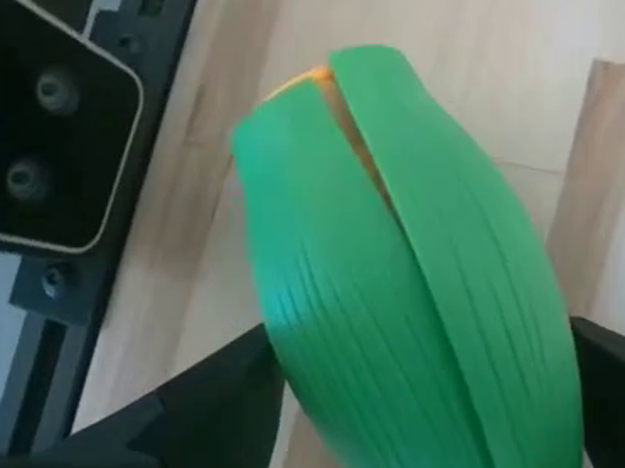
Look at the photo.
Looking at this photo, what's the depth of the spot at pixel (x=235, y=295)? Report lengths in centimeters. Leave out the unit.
12.8

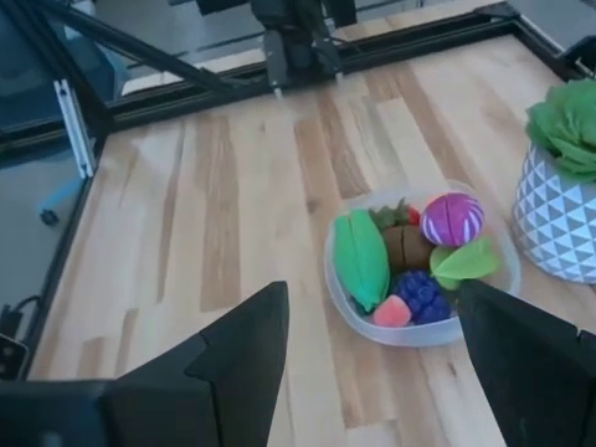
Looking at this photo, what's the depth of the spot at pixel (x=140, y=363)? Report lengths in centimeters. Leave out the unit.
42.2

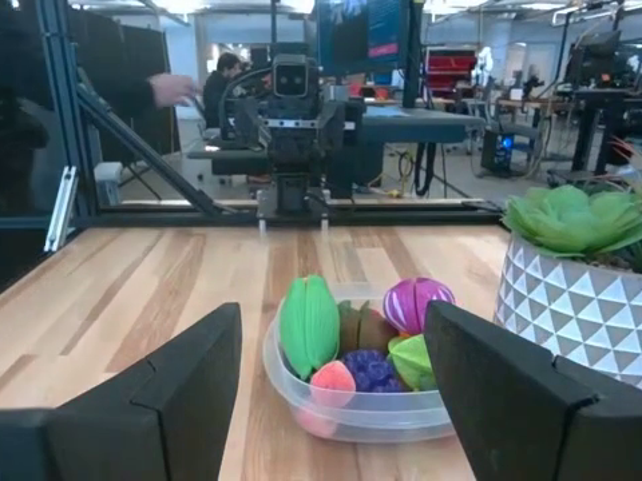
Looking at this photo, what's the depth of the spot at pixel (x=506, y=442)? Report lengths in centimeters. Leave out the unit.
7.4

